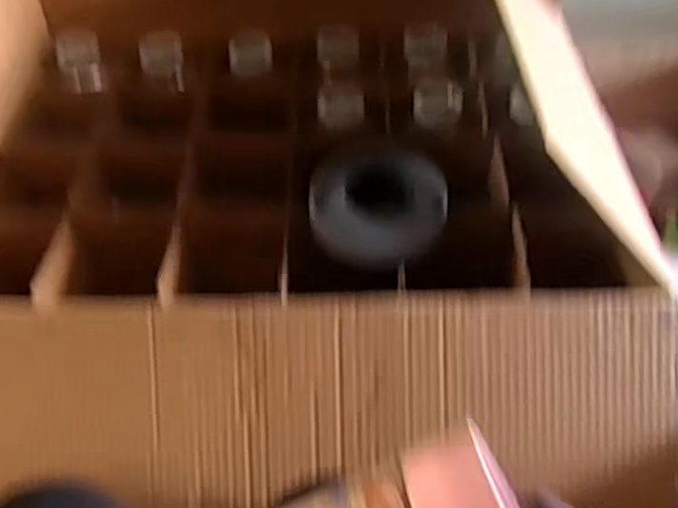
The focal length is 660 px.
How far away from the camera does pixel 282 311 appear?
0.612 metres

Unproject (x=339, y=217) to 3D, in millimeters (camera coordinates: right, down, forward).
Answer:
(-1, -36, 677)

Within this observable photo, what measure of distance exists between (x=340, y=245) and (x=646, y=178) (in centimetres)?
93.9

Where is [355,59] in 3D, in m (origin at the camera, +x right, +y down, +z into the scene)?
(0.020, -0.270, 0.936)

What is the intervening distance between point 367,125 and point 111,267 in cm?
35.5

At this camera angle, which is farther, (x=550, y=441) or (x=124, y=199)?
(x=124, y=199)

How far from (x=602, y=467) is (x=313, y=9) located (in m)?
0.655

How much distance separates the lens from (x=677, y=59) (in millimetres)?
1344

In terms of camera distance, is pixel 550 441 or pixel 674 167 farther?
pixel 674 167

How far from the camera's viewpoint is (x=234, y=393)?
617 mm

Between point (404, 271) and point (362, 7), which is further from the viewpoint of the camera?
point (362, 7)

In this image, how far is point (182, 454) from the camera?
620 millimetres

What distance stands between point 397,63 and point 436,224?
0.345 metres

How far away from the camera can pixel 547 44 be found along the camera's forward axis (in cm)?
83.6

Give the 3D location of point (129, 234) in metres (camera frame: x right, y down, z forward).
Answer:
(-0.225, -0.020, 0.700)

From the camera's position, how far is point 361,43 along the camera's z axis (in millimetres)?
925

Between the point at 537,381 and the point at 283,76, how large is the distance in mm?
546

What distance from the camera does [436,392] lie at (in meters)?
0.618

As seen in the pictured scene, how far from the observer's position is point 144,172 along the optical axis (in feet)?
2.469

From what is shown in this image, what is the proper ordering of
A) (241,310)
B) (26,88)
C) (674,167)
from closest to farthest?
(241,310)
(26,88)
(674,167)

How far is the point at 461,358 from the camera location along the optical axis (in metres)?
0.618

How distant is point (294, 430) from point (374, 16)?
0.570 metres

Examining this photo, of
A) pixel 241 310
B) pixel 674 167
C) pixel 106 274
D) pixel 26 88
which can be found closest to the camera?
pixel 241 310
